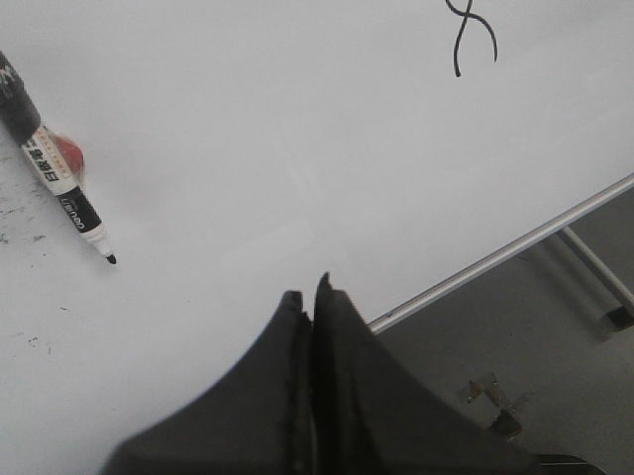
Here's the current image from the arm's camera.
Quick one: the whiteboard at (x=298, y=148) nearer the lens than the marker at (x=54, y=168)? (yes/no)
no
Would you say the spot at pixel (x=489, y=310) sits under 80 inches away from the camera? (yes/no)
yes
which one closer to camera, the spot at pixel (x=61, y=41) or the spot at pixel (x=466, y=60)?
spot at pixel (x=61, y=41)
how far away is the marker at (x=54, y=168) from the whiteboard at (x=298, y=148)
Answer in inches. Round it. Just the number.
6
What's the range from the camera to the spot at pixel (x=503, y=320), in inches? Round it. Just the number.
48
